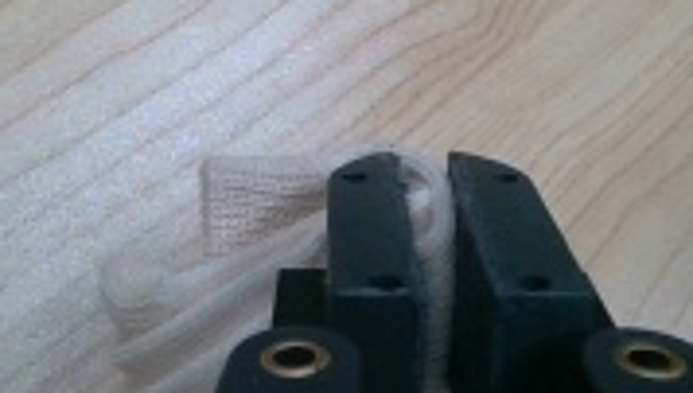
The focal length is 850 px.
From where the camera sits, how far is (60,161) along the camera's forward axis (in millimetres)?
135

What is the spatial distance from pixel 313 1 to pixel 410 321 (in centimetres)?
10.2

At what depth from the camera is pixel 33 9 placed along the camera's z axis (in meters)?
0.147

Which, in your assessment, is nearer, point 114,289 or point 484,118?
point 114,289

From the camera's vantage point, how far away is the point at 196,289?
0.114 m

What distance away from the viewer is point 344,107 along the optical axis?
154mm

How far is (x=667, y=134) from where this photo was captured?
0.170 metres

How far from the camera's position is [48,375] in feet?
0.391

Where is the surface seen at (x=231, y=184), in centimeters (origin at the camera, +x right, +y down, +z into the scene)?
(-1.7, -0.2, 12.6)

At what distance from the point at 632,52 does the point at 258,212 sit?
9.9 cm

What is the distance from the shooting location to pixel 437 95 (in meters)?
0.161

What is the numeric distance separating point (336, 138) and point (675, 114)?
0.241 ft

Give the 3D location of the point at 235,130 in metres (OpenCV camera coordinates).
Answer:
(-0.019, -0.011, 0.146)

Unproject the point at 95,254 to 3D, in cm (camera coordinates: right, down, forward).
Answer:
(-3.8, 0.9, 12.9)

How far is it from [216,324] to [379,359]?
0.134 ft

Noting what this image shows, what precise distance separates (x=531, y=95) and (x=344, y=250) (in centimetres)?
9.5

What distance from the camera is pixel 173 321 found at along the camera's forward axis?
11.3 cm

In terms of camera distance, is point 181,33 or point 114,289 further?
point 181,33

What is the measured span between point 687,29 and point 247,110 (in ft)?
0.339

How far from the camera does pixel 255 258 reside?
0.115 m

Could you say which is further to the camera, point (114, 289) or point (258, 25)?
point (258, 25)
